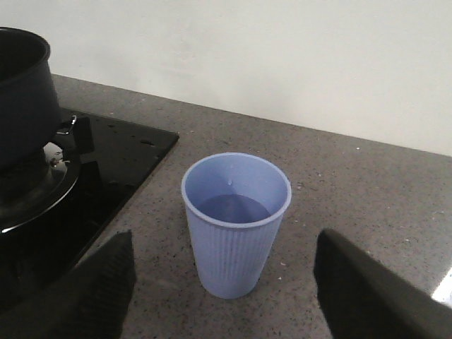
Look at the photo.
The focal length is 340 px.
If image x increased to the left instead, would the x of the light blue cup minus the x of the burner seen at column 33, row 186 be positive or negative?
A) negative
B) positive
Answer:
A
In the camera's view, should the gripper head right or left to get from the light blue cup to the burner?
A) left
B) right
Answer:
A
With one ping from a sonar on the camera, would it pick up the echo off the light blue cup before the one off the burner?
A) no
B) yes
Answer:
B
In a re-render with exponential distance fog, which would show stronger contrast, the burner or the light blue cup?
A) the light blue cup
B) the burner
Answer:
A
